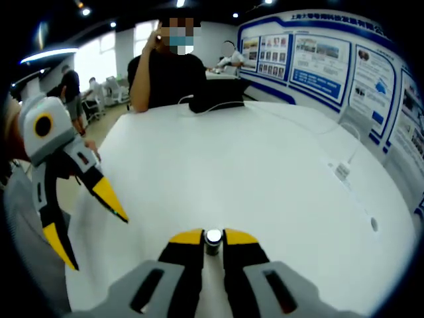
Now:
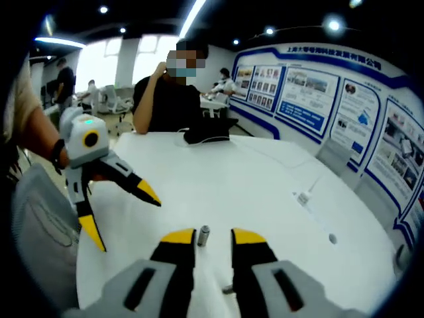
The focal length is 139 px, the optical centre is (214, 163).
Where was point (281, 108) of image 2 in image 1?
[295, 77]
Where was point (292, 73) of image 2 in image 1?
[300, 40]
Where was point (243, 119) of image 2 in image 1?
[255, 90]
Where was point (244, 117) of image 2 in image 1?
[256, 88]
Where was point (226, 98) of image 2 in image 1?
[235, 70]
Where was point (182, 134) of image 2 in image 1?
[187, 104]
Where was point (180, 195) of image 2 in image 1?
[182, 177]
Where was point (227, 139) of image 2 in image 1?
[241, 104]
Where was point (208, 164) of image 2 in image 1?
[220, 133]
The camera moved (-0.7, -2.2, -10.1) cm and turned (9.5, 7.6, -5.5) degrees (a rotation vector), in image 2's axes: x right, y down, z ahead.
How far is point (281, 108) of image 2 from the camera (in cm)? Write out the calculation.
Same point in image 1: (295, 77)
Lens distortion: too large to triangulate
Depth ≈ 236.9 cm
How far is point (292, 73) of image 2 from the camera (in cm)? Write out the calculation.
Same point in image 1: (300, 40)
Lens distortion: too large to triangulate
Depth ≈ 192.9 cm
